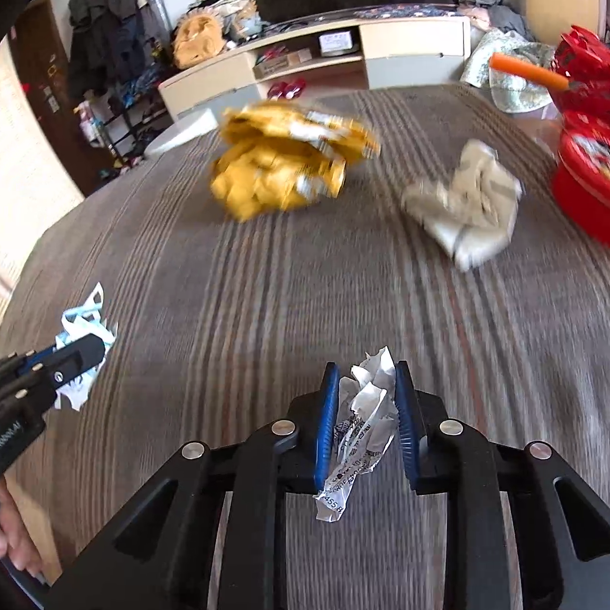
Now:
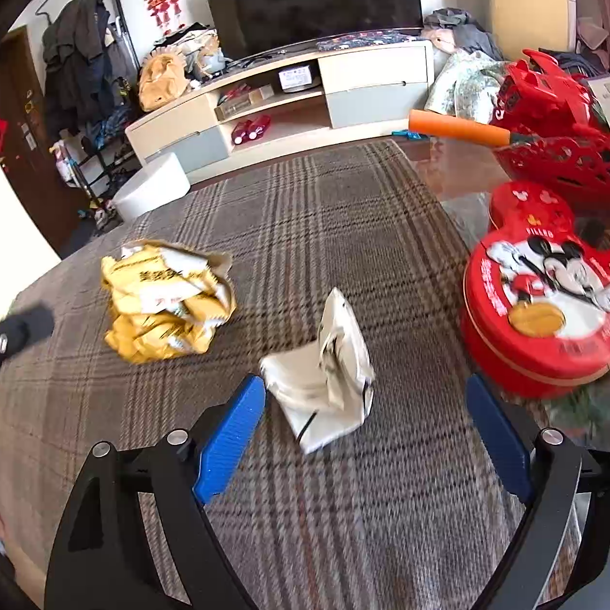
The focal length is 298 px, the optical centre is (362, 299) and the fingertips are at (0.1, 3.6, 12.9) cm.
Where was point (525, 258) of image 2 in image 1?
[598, 149]
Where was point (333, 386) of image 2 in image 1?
[487, 207]
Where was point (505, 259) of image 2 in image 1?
[585, 144]
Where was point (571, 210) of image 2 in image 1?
out of view
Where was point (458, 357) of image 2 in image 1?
[560, 216]
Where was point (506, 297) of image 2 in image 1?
[593, 163]
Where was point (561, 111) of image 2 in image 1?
[605, 70]
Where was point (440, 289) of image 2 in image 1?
[534, 173]
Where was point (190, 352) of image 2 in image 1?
[318, 196]
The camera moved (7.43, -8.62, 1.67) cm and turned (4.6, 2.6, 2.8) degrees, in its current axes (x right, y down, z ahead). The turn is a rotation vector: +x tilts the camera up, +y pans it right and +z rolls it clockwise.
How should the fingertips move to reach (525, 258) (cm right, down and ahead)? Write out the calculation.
Same point in image 1: (598, 149)
Lens distortion: too large to triangulate
Depth ≈ 15.0 cm
Right of the camera ≈ 9.3 cm
Down from the camera ≈ -2.4 cm
Offset = (right, down, depth) - fingertips = (9.3, -2.4, 15.0) - (0.1, 3.6, 12.9) = (9.2, -6.0, 2.1) cm
Would the fingertips close on that exact spot? no
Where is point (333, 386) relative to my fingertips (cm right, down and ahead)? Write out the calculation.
Same point in image 1: (487, 207)
Lens distortion: too large to triangulate
Depth ≈ 14.2 cm
Right of the camera ≈ -1.4 cm
Down from the camera ≈ 4.3 cm
Offset = (right, down, depth) - fingertips = (-1.4, 4.3, 14.2) - (0.1, 3.6, 12.9) = (-1.5, 0.7, 1.3) cm
Would the fingertips close on that exact spot? maybe
